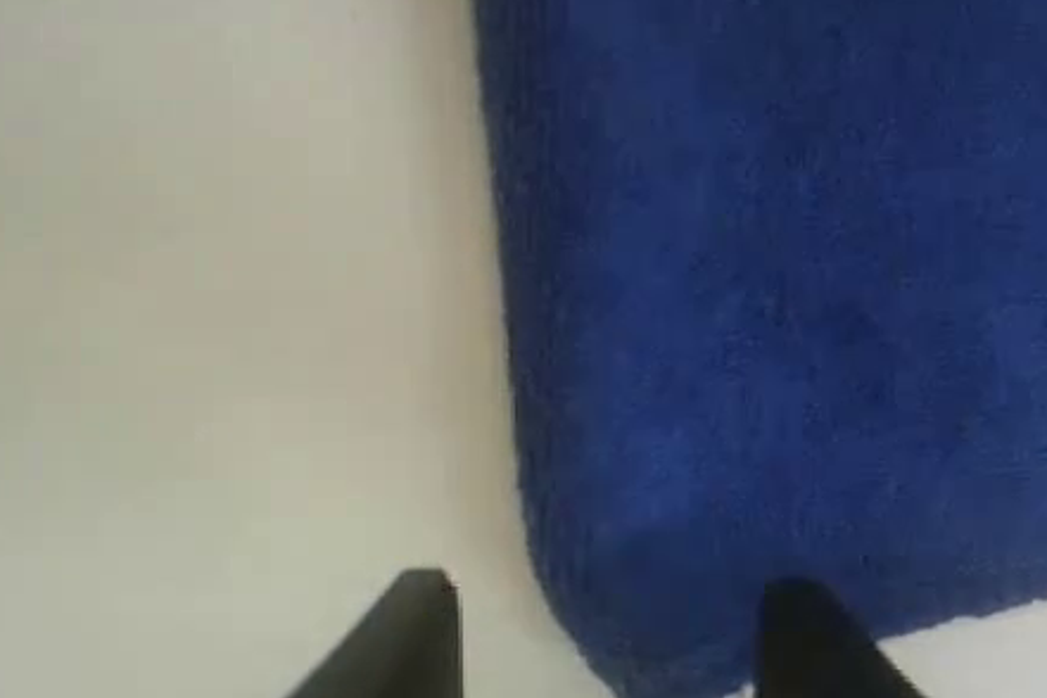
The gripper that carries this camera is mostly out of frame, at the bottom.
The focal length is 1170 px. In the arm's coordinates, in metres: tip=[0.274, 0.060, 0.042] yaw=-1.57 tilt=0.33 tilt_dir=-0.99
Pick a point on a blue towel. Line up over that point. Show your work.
Blue towel: pixel (936, 160)
Going straight down, the gripper lands at: (530, 552)
Offset right in the image ~ 0.055 m
Offset up in the image ~ 0.051 m
Image right, in the arm's axes = (cos(yaw), sin(yaw)) = (cos(-1.57), sin(-1.57)) = (0.001, -1.000)
Image up, in the arm's axes = (-sin(yaw), cos(yaw)) = (1.000, 0.001)
Move = offset right * image right + offset up * image up = 0.055 * (0.001, -1.000) + 0.051 * (1.000, 0.001) = (0.051, -0.055) m
Goal = tip + move = (0.274, 0.060) + (0.051, -0.055) = (0.325, 0.005) m
Distance to move = sqrt(0.051**2 + (-0.055)**2) = 0.075 m
Lined up already (within 0.02 m)? 0.075 >= 0.02, so no
